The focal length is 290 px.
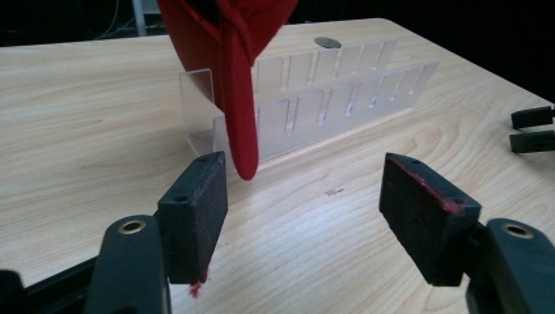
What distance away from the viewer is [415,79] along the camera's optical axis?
39.9cm

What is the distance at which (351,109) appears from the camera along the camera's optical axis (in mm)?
360

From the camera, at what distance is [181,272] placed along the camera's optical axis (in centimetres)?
7.8

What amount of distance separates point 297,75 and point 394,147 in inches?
6.50

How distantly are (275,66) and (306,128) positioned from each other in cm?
9.3

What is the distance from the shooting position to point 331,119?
1.153 ft

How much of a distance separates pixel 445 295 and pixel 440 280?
0.220 m

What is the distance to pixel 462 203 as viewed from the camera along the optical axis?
0.072 meters

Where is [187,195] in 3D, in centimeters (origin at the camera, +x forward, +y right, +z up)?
(7.5, -2.4, -1.0)

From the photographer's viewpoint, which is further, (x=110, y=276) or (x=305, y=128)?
(x=305, y=128)

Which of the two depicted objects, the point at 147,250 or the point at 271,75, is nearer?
the point at 147,250

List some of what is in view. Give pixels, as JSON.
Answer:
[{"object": "clear slotted rack", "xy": [314, 104]}]

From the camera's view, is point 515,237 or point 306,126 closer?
point 515,237

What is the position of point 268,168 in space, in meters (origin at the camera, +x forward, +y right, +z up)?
(0.330, -0.010, -0.013)

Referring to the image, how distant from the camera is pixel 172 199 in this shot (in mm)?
73

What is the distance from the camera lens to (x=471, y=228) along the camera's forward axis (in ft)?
0.237

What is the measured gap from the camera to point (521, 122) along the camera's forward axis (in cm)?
44.2
